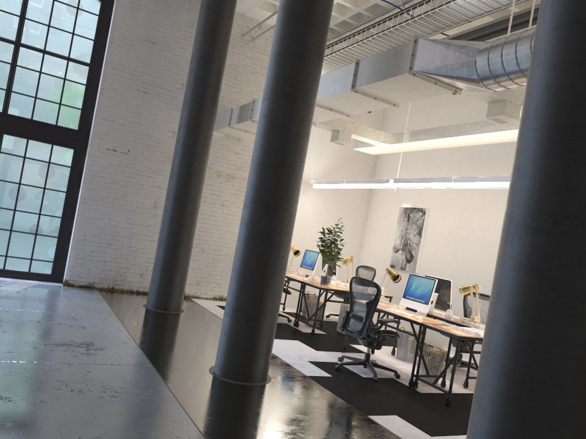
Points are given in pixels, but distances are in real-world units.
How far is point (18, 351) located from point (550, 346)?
4.26 m

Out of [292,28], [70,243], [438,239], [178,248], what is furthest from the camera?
[438,239]

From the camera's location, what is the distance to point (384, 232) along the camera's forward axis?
10.2 metres

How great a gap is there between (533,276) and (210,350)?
4224mm

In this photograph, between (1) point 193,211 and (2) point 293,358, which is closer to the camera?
(2) point 293,358

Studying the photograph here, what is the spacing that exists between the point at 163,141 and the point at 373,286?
481 cm

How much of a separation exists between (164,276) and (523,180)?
19.8ft

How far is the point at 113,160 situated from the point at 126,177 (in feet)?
1.10

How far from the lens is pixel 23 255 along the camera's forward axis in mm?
8074

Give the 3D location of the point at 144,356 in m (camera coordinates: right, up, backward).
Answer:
(-1.46, -1.27, -4.98)

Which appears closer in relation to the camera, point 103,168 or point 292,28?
point 292,28

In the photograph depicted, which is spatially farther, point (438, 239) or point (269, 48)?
point (269, 48)

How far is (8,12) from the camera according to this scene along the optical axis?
25.4 feet

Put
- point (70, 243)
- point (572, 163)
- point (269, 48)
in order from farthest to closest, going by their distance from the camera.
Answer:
point (269, 48) → point (70, 243) → point (572, 163)

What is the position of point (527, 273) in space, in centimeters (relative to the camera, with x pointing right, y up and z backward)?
(97, -19, -211)

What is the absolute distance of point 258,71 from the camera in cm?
938

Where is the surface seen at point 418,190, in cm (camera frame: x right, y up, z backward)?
(234, 69, -949)

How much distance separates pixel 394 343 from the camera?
7.16 m

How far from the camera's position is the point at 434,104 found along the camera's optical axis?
373 inches

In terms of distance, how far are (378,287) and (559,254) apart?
3661mm

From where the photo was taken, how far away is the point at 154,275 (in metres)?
7.50

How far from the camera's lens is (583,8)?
6.86ft

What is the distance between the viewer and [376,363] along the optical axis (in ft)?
19.4
